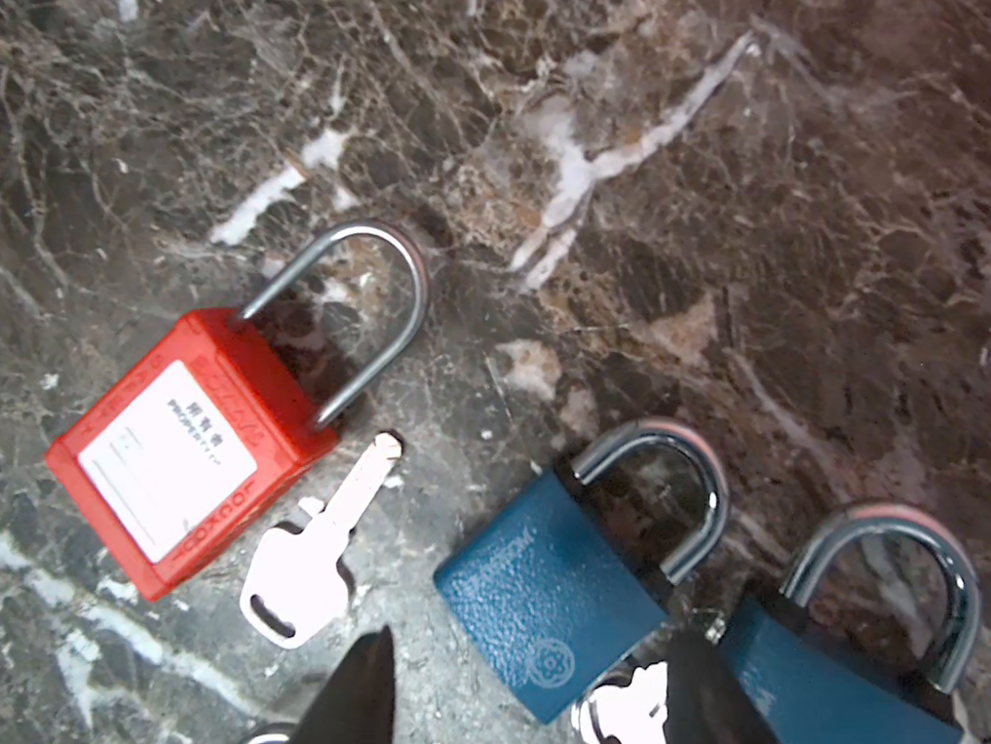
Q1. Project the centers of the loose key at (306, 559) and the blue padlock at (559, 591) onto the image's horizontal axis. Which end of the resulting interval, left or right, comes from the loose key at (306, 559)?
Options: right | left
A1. left

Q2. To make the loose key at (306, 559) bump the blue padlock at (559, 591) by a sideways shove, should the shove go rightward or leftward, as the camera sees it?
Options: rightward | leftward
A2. rightward

